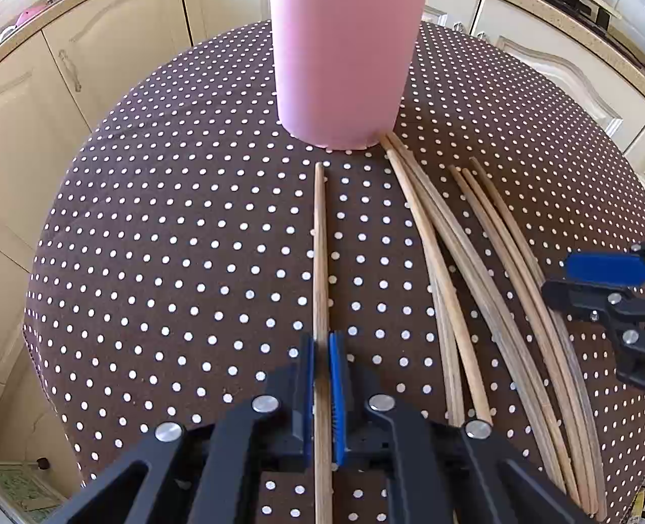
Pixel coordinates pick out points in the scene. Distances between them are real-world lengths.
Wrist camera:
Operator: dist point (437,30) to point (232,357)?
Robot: approx 0.416 m
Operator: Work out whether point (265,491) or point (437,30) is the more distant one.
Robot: Point (437,30) is the more distant one.
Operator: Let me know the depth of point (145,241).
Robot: I'd estimate 0.146 m.
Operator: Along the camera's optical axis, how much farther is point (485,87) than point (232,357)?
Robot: Close to 0.109 m.
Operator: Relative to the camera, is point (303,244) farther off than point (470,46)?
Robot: Nope
